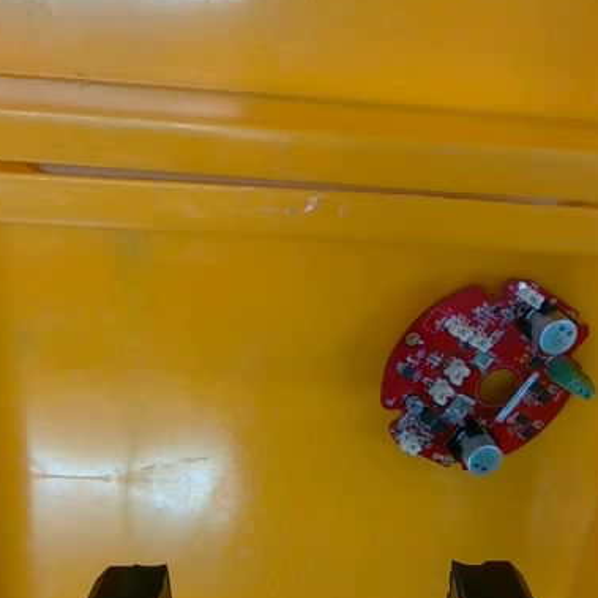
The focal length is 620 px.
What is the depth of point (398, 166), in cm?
18.0
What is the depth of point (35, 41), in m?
0.22
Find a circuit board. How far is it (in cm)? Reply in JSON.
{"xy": [448, 371], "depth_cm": 26.0}
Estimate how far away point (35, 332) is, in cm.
26.1
